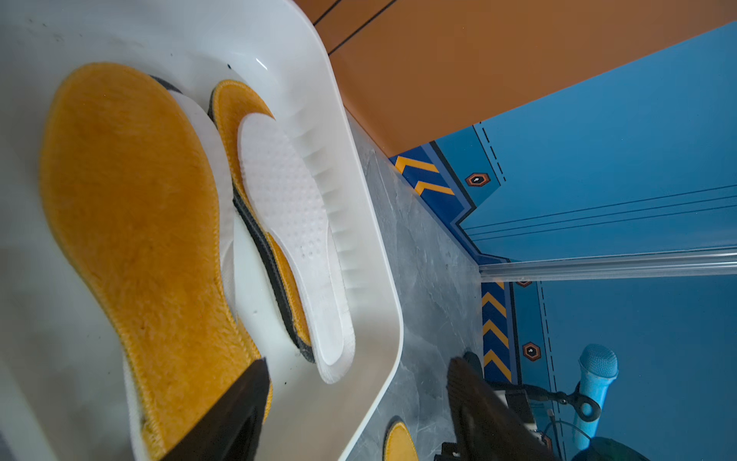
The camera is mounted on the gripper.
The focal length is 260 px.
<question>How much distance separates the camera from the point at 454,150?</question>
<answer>461 mm</answer>
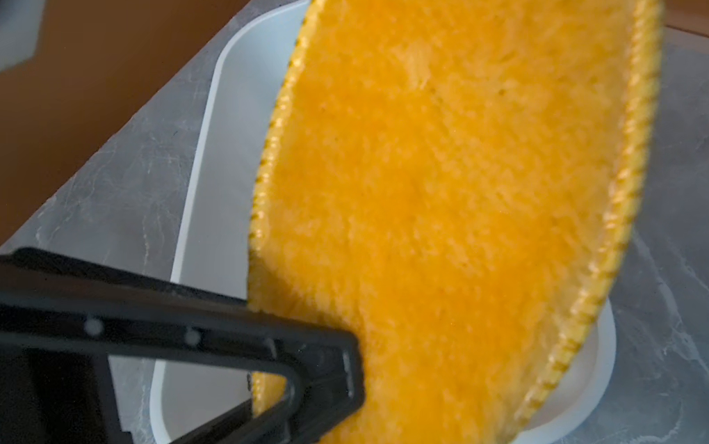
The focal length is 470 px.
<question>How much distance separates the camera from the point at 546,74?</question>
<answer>90 mm</answer>
